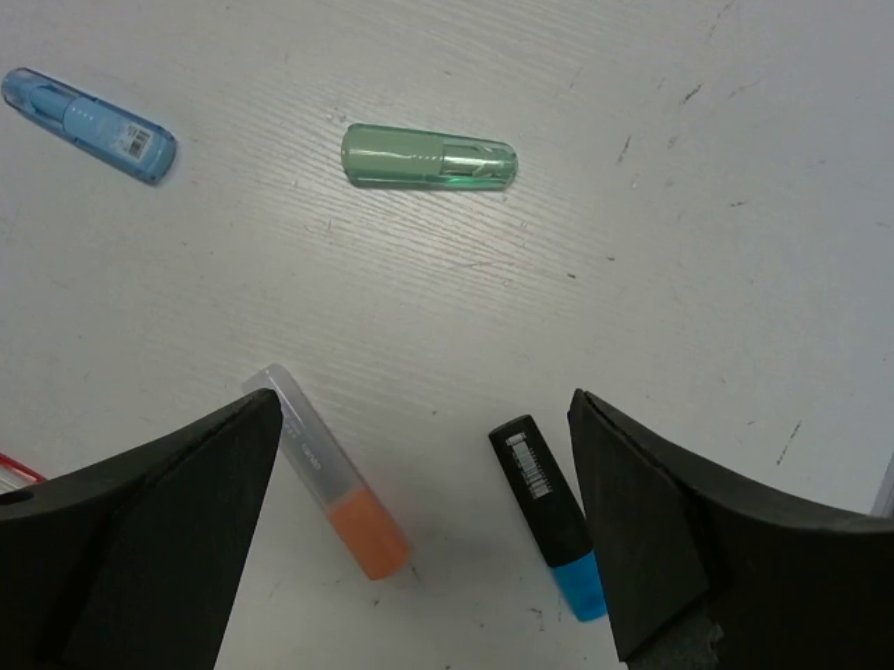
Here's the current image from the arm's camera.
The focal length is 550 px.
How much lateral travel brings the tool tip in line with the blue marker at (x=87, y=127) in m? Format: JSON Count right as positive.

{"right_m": -0.169}

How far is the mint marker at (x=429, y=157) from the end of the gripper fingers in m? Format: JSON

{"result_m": 0.156}

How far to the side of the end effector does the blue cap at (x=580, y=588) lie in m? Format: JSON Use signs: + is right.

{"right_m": 0.072}

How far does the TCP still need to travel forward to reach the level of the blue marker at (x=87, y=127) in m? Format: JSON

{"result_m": 0.163}

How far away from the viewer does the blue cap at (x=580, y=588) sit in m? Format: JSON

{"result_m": 0.268}

